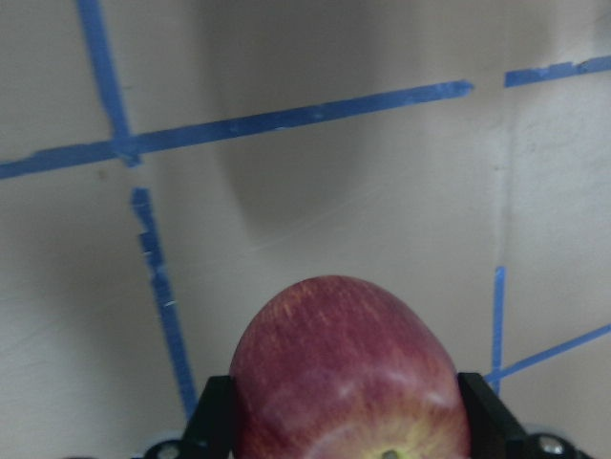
From this vantage point, how far off is the surface at (549, 401) in cm? Number only.
41.4

Estimate depth: the surface at (569, 123). [cm] Number only.
32.0

Seen from the camera, which is farther off, the surface at (516, 236) or the surface at (383, 192)?
surface at (516, 236)

How far is the surface at (405, 381) to the surface at (383, 192) in cm? Number only.
17.1

Say whether the surface at (185, 312) sits closer to the lens than the surface at (405, 381) does.
No

Distance from camera to the surface at (408, 70): does it exceed 19 cm?
Yes

